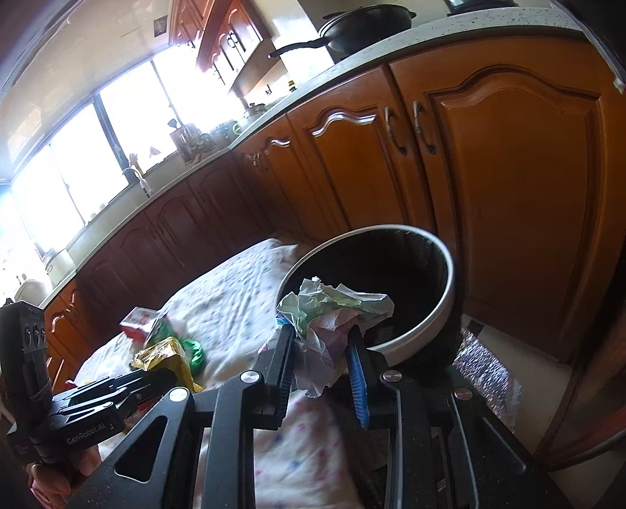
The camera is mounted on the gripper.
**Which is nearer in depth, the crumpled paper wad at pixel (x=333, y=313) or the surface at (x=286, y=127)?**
crumpled paper wad at pixel (x=333, y=313)

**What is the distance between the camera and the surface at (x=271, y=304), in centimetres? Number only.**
31.9

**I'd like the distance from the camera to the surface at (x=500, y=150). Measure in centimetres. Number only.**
28.5

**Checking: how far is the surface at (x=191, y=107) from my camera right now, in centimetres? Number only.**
165.0

